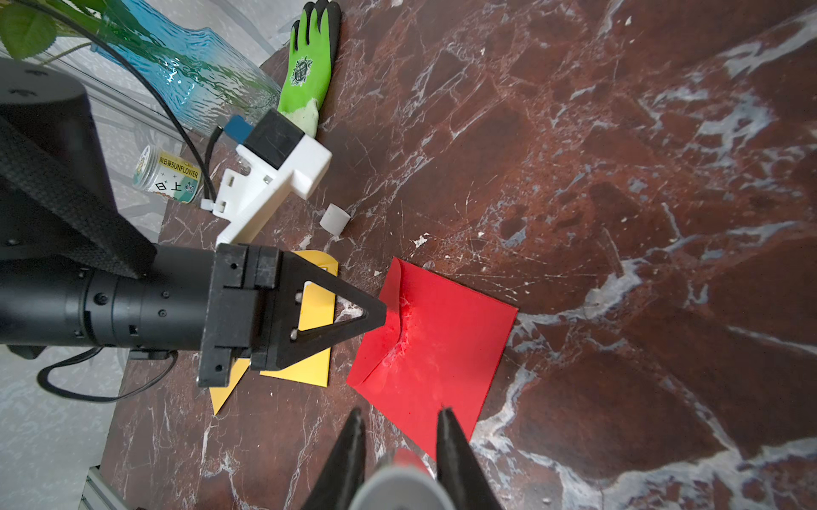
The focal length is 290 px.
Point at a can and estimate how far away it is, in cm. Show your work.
Location: (166, 176)
Edge pixels: (162, 195), (174, 155)
Span in pixels = √((174 − 162)² + (195 − 155)²) = 42 px
True span ≈ 7.7 cm
Distance from the camera = focal length × true span / span in pixels = 290 × 7.7 / 42 = 53.2 cm
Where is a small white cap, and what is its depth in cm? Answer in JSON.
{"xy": [336, 218], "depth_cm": 28.8}
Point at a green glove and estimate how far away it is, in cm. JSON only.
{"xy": [313, 36], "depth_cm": 40.5}
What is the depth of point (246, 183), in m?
0.18
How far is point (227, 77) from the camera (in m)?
0.40
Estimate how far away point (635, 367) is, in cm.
15.0
